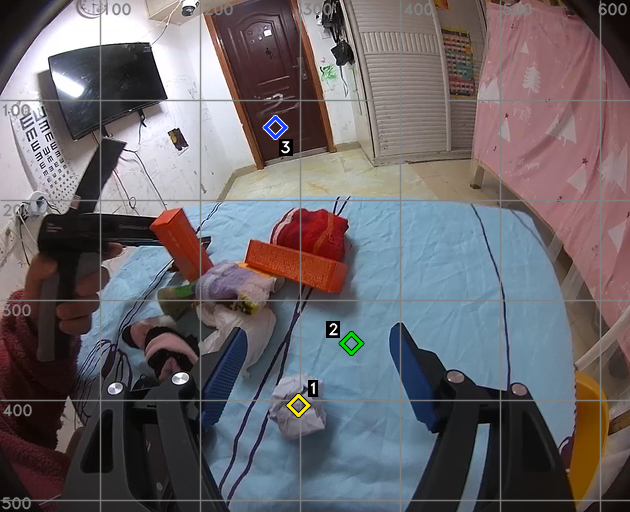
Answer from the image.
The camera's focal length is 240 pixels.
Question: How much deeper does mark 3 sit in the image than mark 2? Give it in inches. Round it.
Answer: 83 in

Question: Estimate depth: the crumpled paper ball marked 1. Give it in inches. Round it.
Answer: 5 in

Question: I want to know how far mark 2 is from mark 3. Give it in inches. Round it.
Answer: 105 in

